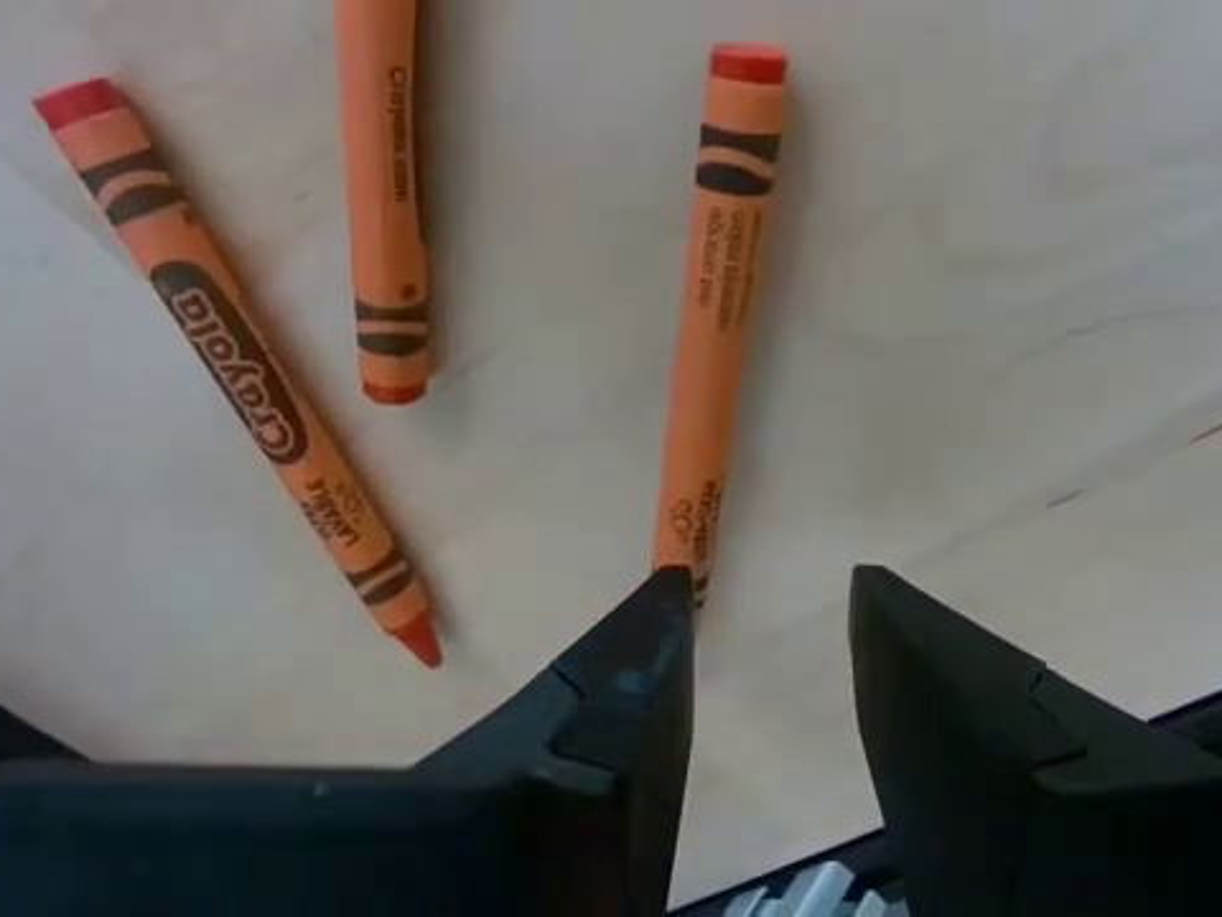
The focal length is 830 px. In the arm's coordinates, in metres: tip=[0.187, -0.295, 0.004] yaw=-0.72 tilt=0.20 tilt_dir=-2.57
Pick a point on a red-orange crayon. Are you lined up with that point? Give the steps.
Red-orange crayon: pixel (98, 128)
Spot straight below the gripper: (779, 540)
Offset right in the picture ≈ -0.081 m
Offset up in the picture ≈ 0.058 m
Picture right, in the arm's axes = (cos(yaw), sin(yaw)) = (cos(-0.72), sin(-0.72)) = (0.752, -0.659)
Picture up, in the arm's axes = (-sin(yaw), cos(yaw)) = (0.659, 0.752)
Move = offset right · picture right + offset up · picture up = -0.081 · (0.752, -0.659) + 0.058 · (0.659, 0.752) = (-0.023, 0.097) m
Goal = tip + move = (0.187, -0.295) + (-0.023, 0.097) = (0.164, -0.198) m
Length of the move = √((-0.023)² + 0.097²) = 0.100 m
Lined up (within 0.02 m)? 0.100 ≥ 0.02, so no
